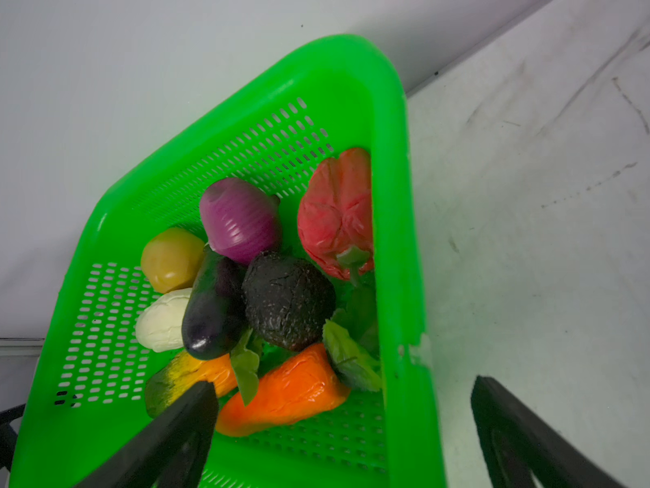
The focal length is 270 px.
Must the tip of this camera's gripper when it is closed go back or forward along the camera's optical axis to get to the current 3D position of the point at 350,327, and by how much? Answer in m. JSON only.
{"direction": "forward", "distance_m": 0.068}

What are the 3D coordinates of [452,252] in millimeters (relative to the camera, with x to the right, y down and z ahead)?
(82, 5, 170)

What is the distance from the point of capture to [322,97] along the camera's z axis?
0.164 m

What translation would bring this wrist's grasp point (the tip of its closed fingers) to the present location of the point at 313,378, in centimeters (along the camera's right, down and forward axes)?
(-1.1, 2.5, 6.6)

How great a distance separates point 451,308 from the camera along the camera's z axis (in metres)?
0.163

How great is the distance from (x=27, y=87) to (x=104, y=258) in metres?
0.171

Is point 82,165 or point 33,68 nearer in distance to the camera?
point 33,68

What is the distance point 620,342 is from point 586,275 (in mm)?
30

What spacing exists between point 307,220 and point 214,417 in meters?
0.101

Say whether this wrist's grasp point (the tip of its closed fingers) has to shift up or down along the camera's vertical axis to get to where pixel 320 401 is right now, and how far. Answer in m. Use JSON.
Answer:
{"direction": "down", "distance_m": 0.038}

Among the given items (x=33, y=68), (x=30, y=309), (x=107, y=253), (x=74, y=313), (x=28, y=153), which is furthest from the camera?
(x=30, y=309)

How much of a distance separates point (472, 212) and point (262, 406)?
0.180 m

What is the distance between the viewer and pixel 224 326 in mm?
189

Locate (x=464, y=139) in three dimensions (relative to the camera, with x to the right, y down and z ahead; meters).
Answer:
(0.098, -0.068, 0.183)

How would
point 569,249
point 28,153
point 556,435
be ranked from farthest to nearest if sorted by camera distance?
1. point 28,153
2. point 569,249
3. point 556,435

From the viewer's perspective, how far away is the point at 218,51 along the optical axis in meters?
0.192

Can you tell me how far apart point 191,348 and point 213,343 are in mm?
14

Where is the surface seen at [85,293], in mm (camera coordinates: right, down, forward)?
(-251, 48, 306)

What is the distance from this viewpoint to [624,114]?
0.134 m

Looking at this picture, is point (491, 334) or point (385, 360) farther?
point (491, 334)

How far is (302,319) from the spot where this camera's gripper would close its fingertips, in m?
0.076

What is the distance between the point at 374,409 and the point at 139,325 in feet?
0.824

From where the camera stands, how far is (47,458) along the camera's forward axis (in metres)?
0.266

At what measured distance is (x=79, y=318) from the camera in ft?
0.982

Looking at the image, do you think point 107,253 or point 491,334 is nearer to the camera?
point 491,334

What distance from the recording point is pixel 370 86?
0.120 meters

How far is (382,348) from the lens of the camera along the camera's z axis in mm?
88
